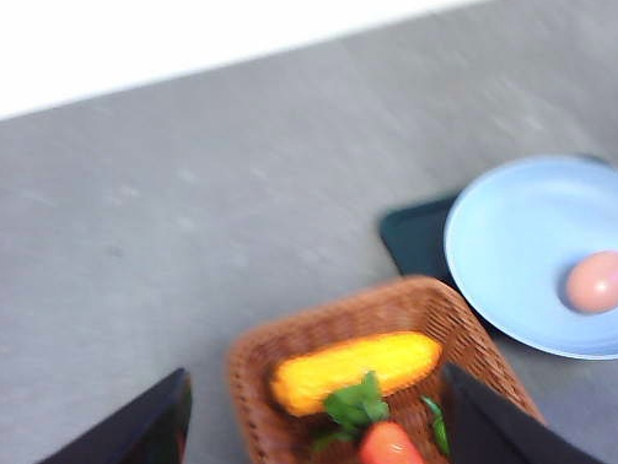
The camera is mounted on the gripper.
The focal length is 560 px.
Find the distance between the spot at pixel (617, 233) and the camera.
Approx. 0.549 meters

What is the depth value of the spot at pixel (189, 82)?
Approx. 0.790 meters

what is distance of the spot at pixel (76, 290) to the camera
Approx. 0.566 meters

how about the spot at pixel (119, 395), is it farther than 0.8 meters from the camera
No

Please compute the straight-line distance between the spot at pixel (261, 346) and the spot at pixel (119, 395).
Approx. 0.143 meters

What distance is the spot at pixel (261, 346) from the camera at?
Approx. 0.442 meters

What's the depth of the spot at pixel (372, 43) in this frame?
Approx. 0.828 meters

